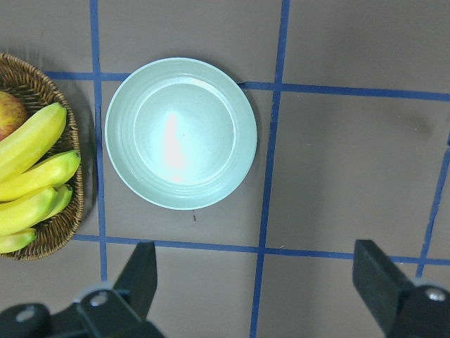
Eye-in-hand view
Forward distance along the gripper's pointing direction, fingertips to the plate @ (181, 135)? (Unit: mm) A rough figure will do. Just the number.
293
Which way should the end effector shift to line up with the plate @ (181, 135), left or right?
left
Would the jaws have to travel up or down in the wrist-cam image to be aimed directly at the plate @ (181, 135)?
up
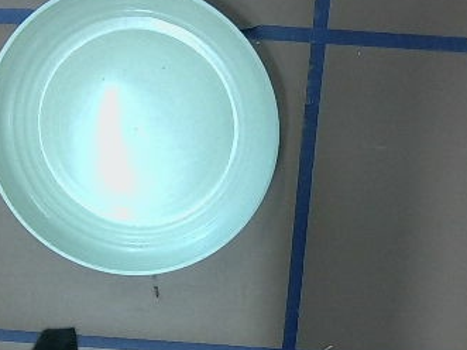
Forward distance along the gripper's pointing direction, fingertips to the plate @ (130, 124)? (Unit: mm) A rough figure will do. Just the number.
303
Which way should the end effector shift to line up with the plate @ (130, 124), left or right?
left
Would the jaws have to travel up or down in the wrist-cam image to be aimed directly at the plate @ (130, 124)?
up
